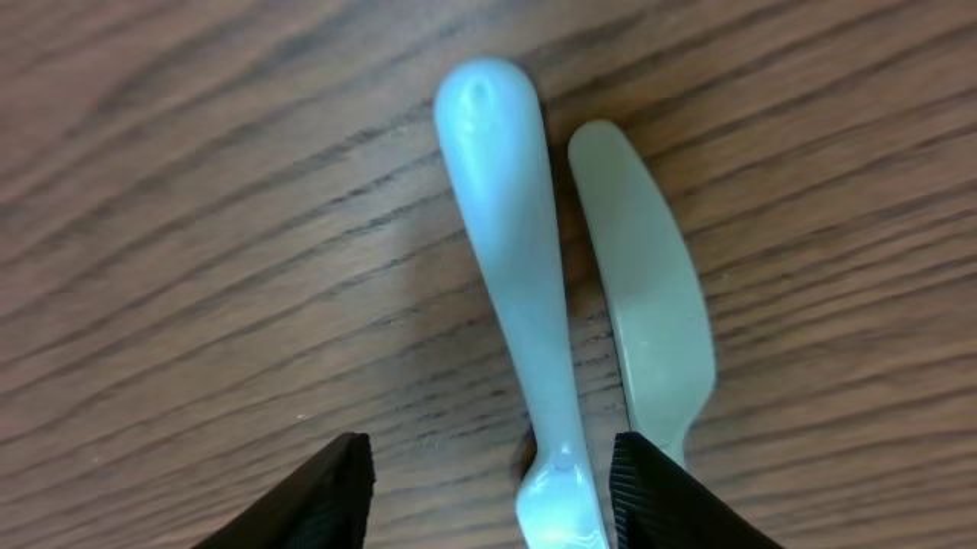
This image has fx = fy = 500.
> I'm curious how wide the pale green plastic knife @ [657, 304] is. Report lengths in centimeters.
2.1 centimeters
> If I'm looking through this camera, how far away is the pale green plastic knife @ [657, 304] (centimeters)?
11.4 centimeters
